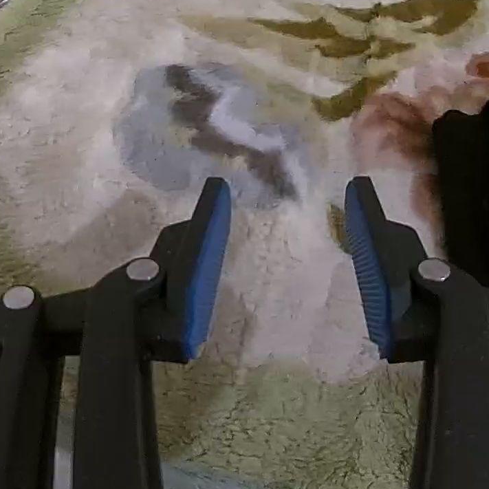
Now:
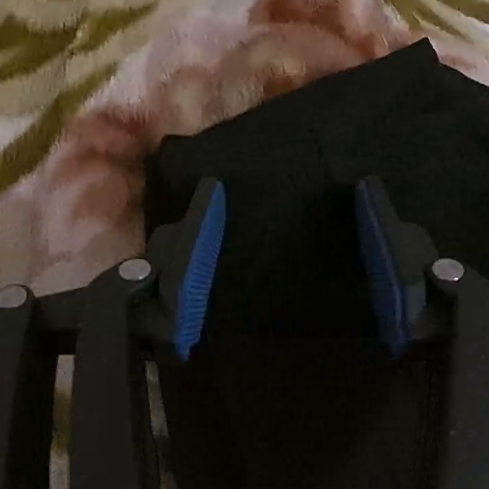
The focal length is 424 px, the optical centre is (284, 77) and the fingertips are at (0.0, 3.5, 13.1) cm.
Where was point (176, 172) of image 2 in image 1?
[462, 130]
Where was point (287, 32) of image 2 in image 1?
out of view
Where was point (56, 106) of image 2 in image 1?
[362, 84]
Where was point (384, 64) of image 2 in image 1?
out of view
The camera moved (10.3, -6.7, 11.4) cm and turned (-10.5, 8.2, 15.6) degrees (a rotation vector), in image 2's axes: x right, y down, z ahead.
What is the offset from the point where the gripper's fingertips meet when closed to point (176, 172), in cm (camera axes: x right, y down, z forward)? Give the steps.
Match in image 1: (462, 130)
Lens distortion: too large to triangulate
Estimated depth ≈ 12.9 cm
Right of the camera ≈ -3.4 cm
Down from the camera ≈ 3.0 cm
From the fingertips = (right, down, depth) − fingertips = (-3.4, 3.0, 12.9) − (0.0, 3.5, 13.1) = (-3.4, -0.5, -0.2) cm
Between the fingers? maybe
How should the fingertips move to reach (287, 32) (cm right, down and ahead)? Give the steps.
Match in image 1: out of view, so can't triangulate
Estimated depth ≈ 20.1 cm
Right of the camera = (x − centre x) × depth ÷ focal length = (287 − 284) × 20.1 ÷ 424 = 0.1 cm
Down from the camera = (y − centre y) × depth ÷ focal length = (32 − 77) × 20.1 ÷ 424 = -2.1 cm
From the fingertips = (right, down, depth) − fingertips = (0.1, -2.1, 20.1) − (0.0, 3.5, 13.1) = (0.1, -5.6, 7.0) cm
Between the fingers? no
